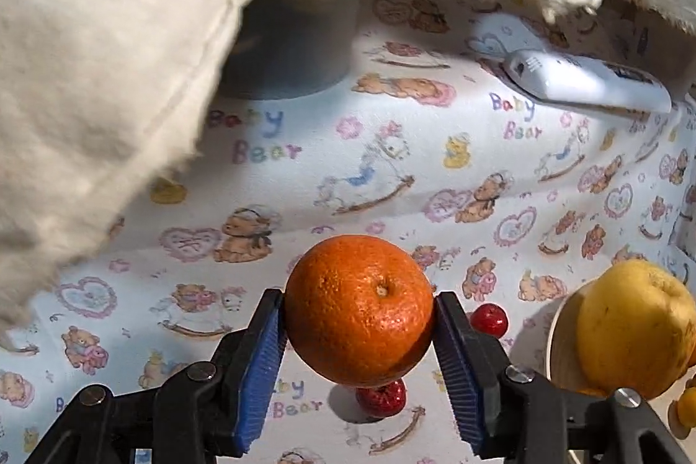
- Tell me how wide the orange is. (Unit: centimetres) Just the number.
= 4
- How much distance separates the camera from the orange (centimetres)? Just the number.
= 10
